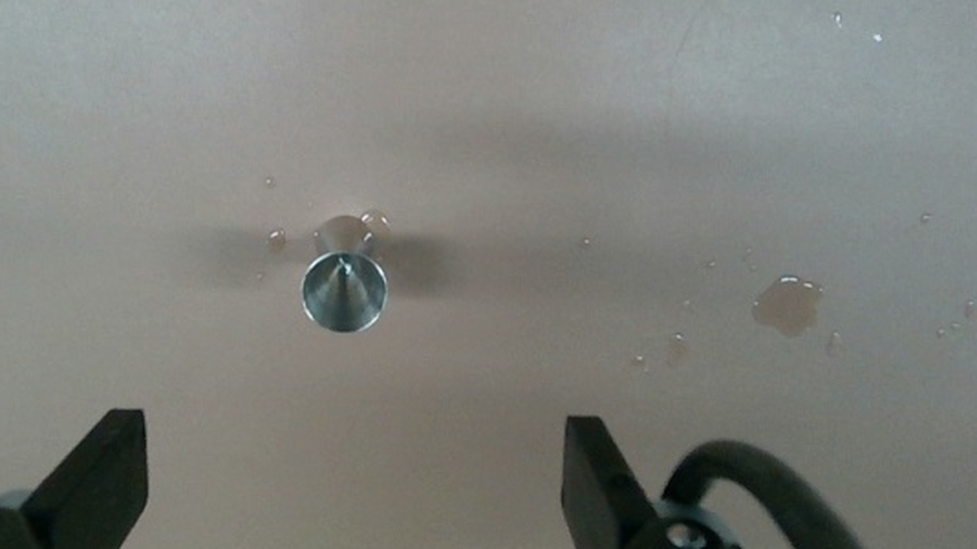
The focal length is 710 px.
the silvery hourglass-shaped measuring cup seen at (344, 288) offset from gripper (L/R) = 2.0 cm to the left.
